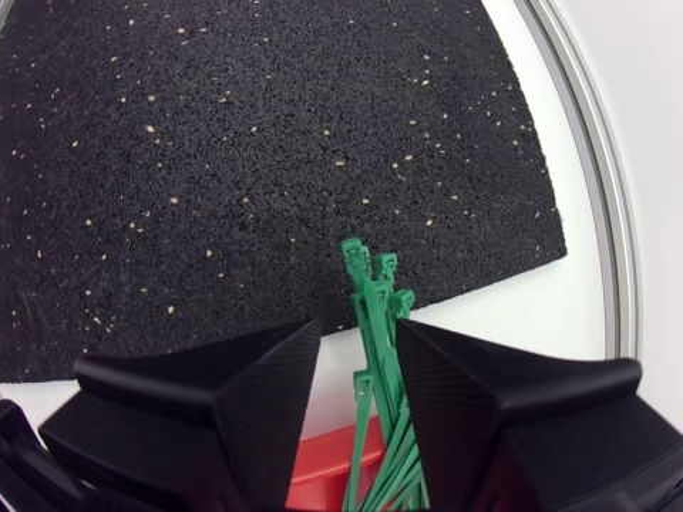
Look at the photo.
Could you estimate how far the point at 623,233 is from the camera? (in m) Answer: The camera is 0.251 metres from the point at 623,233.
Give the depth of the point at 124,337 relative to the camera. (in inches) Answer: Maybe 7.2 inches.
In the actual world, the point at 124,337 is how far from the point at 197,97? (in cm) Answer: The distance is about 17.7 centimetres.
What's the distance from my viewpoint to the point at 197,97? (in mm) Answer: 196 millimetres or so.
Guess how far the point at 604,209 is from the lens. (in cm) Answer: 27.1 centimetres.
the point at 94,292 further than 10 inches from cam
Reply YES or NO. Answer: NO
